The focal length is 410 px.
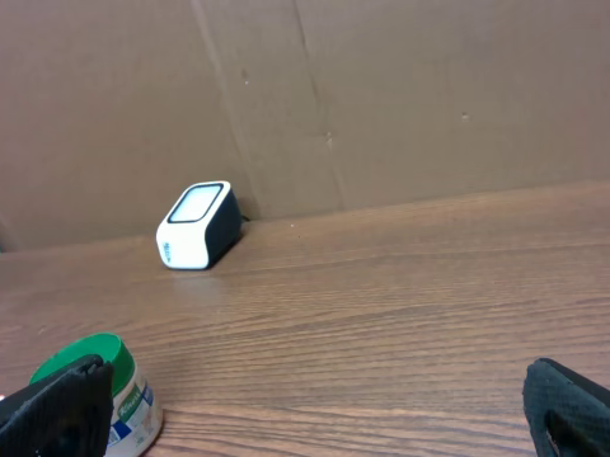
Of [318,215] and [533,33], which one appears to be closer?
[533,33]

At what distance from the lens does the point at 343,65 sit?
1.826ft

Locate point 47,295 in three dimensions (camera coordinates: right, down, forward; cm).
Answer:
(-39.6, 10.3, 65.6)

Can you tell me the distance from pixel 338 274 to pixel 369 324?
10.3cm

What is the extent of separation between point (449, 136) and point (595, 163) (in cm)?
19.3

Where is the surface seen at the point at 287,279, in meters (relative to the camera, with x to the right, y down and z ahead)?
(-0.020, 0.063, 0.508)

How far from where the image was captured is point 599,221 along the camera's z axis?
44.1cm

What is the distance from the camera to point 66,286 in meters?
0.667

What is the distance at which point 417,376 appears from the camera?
0.322 meters

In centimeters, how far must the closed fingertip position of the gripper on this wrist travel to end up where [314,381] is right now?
26.9

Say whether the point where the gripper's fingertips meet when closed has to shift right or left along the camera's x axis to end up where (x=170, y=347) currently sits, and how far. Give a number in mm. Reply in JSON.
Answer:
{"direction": "left", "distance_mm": 146}

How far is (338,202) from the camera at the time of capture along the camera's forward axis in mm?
656

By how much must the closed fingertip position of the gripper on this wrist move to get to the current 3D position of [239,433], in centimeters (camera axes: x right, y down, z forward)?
(-5.5, 12.3, 22.5)

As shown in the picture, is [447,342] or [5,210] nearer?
[447,342]

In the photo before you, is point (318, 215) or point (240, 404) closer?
point (240, 404)

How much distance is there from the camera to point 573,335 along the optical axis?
0.313 meters

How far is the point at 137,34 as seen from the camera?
62.3cm

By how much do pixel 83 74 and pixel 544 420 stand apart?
78.8 centimetres

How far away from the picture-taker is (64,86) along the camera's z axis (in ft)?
2.343

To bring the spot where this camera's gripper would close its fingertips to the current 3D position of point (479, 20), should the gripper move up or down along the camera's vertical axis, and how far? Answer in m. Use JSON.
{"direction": "up", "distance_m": 0.286}

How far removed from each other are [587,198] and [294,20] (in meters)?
0.442

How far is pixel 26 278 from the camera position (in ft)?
2.440

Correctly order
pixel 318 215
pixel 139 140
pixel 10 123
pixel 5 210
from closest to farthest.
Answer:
pixel 318 215 < pixel 139 140 < pixel 10 123 < pixel 5 210

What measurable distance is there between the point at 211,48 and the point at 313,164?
0.725 ft

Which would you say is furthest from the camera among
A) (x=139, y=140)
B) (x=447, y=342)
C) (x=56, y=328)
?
(x=139, y=140)

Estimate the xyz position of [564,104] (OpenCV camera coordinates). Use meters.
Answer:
(0.330, -0.157, 0.500)

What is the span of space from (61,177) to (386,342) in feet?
2.419
